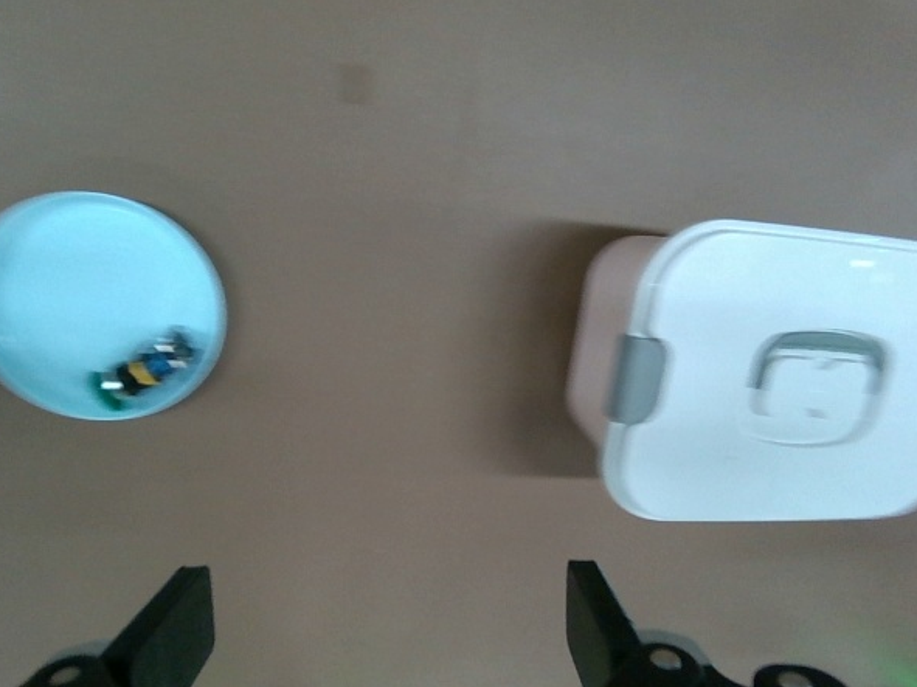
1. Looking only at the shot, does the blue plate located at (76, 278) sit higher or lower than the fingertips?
The blue plate located at (76, 278) is higher in the shot.
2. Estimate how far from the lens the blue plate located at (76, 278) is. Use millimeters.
About 482 mm from the camera.
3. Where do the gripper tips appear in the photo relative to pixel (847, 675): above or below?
In the photo, the gripper tips are above pixel (847, 675).
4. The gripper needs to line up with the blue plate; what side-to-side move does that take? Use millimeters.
Estimate: 277 mm to the left.
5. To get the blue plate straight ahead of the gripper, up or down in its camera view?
Move up in the image.
